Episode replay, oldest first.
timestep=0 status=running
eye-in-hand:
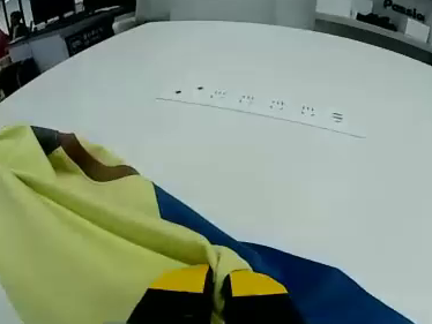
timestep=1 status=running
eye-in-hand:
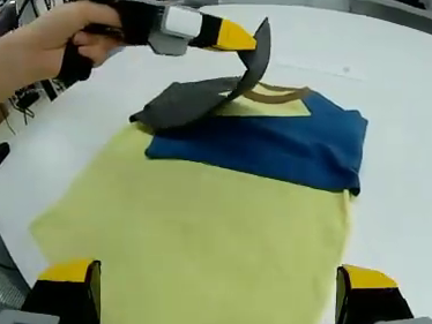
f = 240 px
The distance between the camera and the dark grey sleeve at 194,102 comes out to 40.3 cm.
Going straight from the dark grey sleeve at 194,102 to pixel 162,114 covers 5.9 cm.
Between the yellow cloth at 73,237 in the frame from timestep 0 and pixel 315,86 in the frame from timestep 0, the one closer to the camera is the yellow cloth at 73,237 in the frame from timestep 0.
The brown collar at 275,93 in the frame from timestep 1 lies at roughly 39.0 cm from the camera.
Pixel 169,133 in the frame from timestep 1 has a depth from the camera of 36.0 cm.
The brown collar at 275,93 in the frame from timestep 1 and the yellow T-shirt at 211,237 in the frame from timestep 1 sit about 26.5 cm from each other.
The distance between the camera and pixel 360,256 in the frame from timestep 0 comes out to 15.4 cm.
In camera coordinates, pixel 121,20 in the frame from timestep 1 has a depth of 16.1 cm.
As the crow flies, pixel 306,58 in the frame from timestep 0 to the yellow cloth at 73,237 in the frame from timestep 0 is 52.7 cm.
